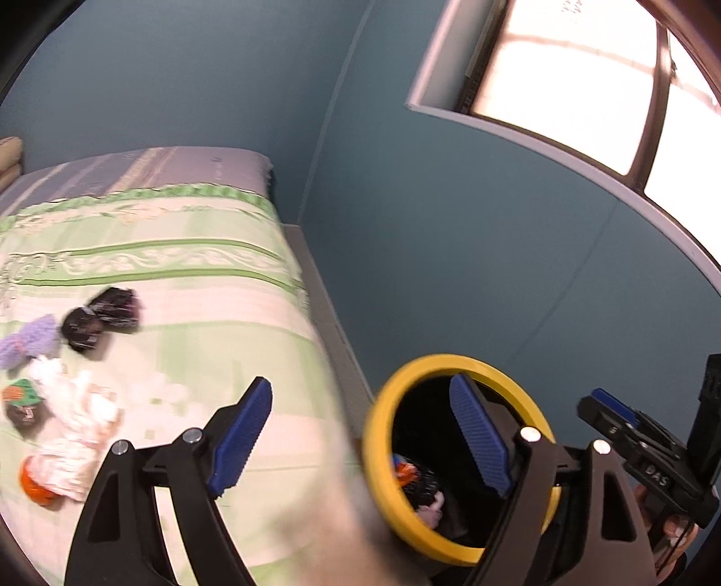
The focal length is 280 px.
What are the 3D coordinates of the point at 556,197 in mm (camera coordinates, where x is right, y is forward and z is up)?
(326, 349, 181)

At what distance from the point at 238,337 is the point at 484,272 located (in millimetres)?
453

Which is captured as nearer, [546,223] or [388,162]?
[546,223]

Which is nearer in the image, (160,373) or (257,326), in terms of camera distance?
(160,373)

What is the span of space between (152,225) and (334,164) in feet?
3.237

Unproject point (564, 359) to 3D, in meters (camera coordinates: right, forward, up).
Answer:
(0.330, 0.353, -0.085)

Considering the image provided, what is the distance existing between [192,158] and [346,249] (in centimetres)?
79.9

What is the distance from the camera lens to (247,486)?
0.180m

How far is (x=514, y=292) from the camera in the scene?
44.6 cm

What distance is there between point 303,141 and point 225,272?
1.318 meters

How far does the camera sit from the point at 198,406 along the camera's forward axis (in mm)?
219

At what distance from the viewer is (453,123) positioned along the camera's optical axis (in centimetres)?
53.7

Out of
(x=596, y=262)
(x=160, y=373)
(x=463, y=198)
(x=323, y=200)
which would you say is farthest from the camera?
(x=323, y=200)

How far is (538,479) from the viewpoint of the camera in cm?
5.1

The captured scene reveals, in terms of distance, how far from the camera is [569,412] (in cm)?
33.3

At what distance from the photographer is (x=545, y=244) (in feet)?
1.252

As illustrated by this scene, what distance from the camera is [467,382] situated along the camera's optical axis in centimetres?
10.3

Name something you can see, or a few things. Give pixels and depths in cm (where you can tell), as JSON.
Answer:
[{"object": "window", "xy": [586, 76]}, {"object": "bed", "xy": [180, 289], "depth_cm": 31.8}]
